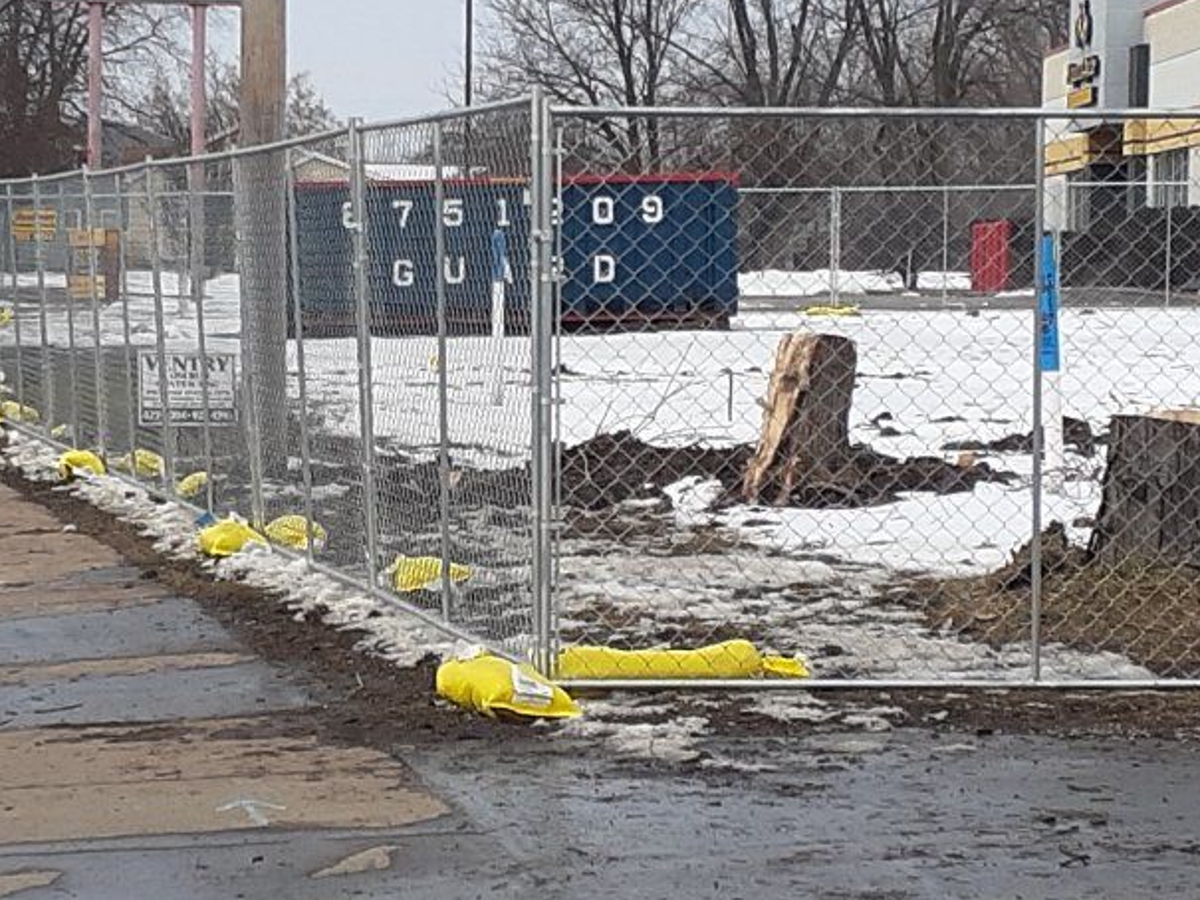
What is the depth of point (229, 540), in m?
12.570
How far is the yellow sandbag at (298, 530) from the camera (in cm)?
1232.8
